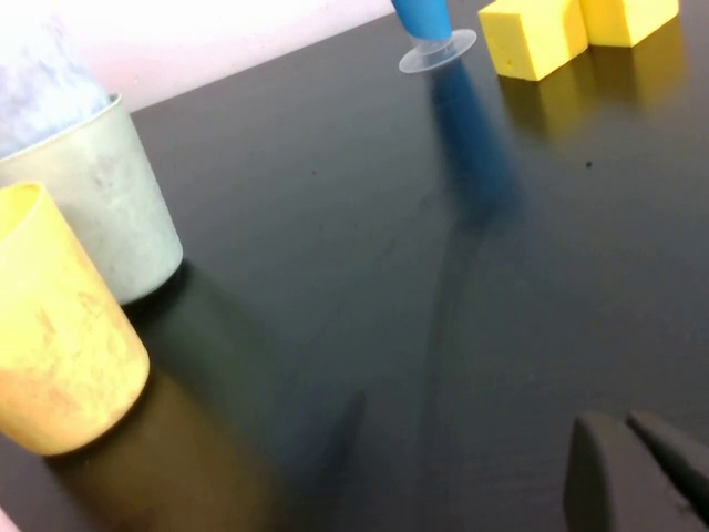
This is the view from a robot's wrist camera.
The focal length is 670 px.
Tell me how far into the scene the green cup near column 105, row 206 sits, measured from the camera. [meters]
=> Around 0.284 meters.
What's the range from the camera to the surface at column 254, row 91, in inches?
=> Somewhere near 19.3 inches.
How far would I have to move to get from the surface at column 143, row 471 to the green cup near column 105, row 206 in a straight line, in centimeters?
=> Roughly 11.9 centimeters.
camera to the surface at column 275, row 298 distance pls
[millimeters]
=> The camera is 265 millimeters from the surface at column 275, row 298.
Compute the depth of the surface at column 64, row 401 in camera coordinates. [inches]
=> It's roughly 9.2 inches from the lens.
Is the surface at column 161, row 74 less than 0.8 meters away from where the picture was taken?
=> Yes.
